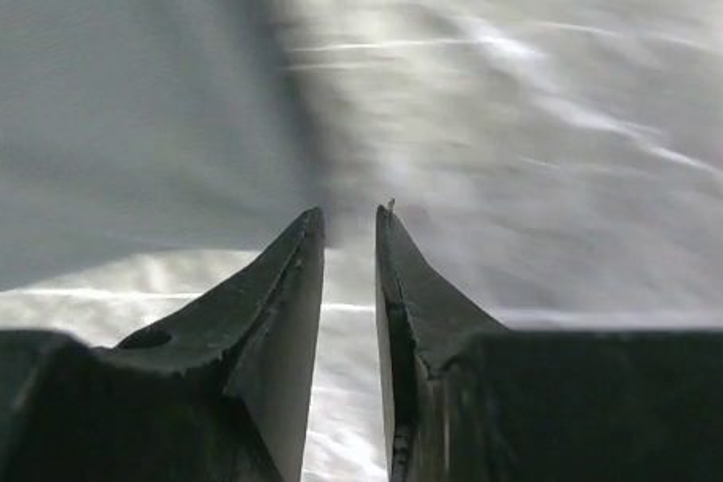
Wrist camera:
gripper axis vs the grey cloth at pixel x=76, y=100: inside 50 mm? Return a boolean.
false
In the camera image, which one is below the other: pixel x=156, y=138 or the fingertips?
the fingertips
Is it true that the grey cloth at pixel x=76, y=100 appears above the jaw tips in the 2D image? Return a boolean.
true
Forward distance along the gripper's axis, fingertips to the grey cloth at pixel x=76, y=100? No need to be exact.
about 4 cm
